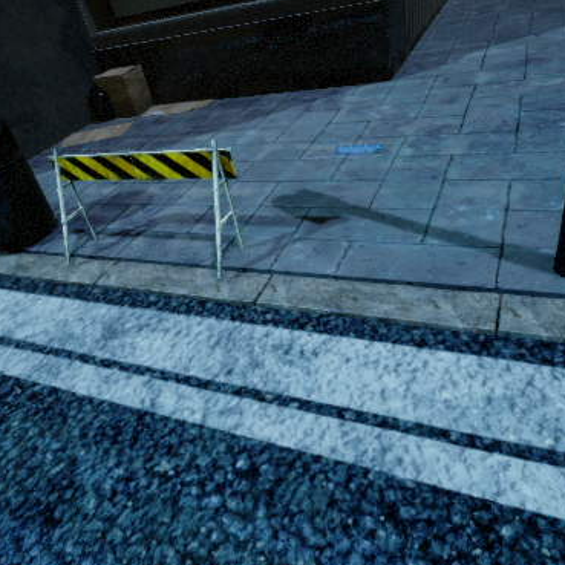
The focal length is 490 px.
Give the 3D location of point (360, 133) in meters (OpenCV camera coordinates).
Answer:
(0.70, -1.34, 4.52)

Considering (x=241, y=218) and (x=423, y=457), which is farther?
(x=241, y=218)

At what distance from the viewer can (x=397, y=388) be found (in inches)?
84.7

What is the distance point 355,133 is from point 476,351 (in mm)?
2813

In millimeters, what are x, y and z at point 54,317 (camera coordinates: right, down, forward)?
(-1484, 231, 3090)

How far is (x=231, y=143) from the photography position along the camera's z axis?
501cm

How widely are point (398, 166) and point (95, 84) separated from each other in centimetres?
475

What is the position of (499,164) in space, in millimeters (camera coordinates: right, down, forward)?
(1508, -818, 3540)

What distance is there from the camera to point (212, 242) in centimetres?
340

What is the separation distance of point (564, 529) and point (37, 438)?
2.17 metres

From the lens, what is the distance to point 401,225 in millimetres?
3124

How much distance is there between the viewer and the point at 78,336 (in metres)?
2.88

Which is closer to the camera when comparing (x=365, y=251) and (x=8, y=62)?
(x=365, y=251)

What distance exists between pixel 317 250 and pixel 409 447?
1.46m

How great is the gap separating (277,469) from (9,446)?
4.37 feet

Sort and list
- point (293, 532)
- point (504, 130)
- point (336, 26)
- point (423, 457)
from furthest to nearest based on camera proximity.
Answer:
1. point (336, 26)
2. point (504, 130)
3. point (423, 457)
4. point (293, 532)

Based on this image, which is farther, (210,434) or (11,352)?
(11,352)

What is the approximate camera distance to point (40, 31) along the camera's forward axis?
6.01 metres

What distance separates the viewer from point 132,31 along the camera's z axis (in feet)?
21.2

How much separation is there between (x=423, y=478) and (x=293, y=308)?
3.87ft

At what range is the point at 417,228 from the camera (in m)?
3.06

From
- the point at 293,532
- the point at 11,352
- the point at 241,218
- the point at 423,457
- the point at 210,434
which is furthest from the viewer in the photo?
the point at 241,218

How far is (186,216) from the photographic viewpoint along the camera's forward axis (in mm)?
3819
